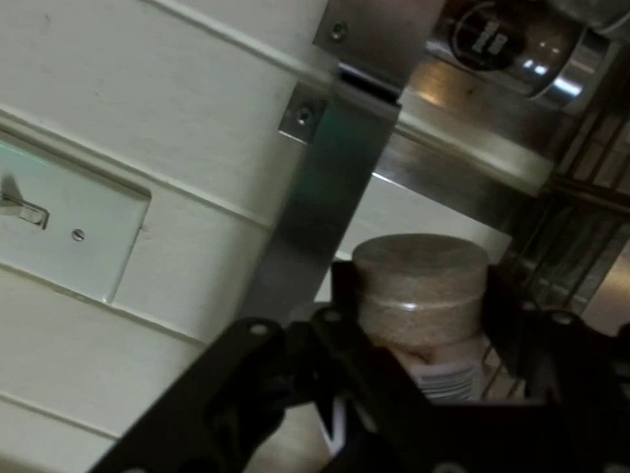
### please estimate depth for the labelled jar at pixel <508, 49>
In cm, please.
20.5 cm.

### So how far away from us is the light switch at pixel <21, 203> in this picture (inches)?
10.4 in.

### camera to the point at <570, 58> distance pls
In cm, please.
20.5 cm.

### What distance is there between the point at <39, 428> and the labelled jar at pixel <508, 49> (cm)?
33.6 cm.

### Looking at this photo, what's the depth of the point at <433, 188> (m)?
0.262 m.

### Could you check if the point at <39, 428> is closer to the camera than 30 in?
Yes.

